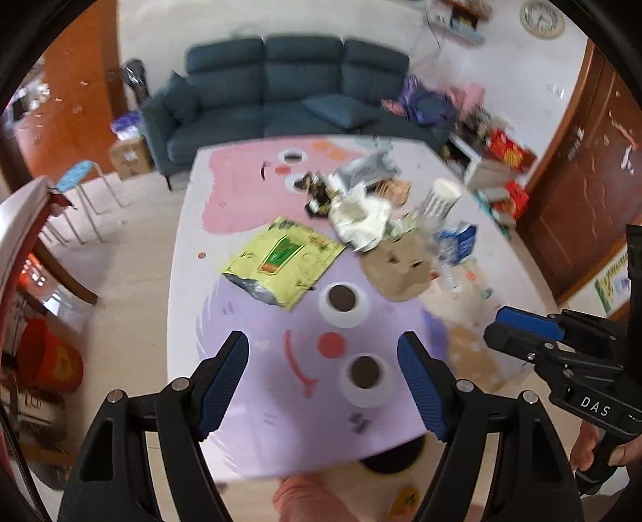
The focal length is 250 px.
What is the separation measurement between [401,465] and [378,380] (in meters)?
0.546

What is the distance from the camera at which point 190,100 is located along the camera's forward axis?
113.4 centimetres

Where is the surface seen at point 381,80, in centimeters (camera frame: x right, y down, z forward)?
(46.5, -146.0, 142.1)

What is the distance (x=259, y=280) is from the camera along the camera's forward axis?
0.946ft

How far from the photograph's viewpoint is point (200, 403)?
0.067 metres

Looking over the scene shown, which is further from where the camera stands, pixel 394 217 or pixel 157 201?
pixel 157 201

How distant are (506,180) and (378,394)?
1.970 metres

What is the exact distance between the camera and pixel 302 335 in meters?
0.280

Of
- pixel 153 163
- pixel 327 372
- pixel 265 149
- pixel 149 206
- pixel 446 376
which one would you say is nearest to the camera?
pixel 446 376

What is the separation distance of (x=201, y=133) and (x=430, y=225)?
52.08 inches

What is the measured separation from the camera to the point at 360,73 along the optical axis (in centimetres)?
137.4

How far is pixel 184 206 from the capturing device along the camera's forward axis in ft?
1.273

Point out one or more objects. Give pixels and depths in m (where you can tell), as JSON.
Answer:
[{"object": "blue wrapper", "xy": [462, 239], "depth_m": 0.346}, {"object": "yellow-green foil bag", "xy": [283, 263], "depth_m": 0.306}, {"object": "checked paper cup", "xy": [439, 199], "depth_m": 0.352}, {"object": "table", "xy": [249, 422], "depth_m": 0.216}, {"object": "blue stool", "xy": [76, 177]}, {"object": "dark blue sofa", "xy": [289, 88], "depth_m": 1.400}]

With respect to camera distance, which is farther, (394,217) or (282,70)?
(282,70)

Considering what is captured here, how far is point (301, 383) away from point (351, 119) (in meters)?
1.318

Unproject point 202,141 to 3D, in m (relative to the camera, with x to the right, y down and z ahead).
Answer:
(-0.639, -0.710, 1.095)

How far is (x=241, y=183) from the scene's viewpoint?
0.433m

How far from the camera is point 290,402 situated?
23.5 cm
